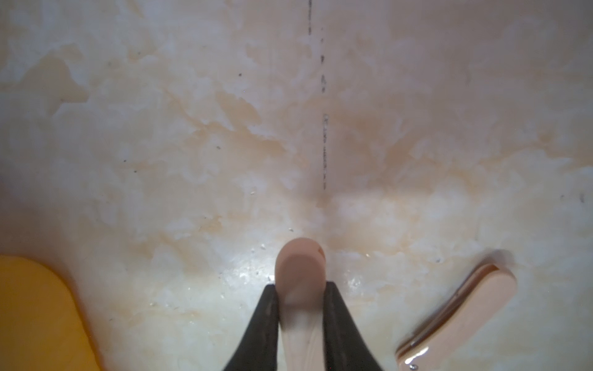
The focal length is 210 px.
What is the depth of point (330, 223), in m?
0.136
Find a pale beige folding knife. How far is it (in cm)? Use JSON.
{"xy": [489, 287], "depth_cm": 13.4}
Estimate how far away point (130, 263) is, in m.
0.152
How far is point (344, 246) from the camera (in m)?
0.139
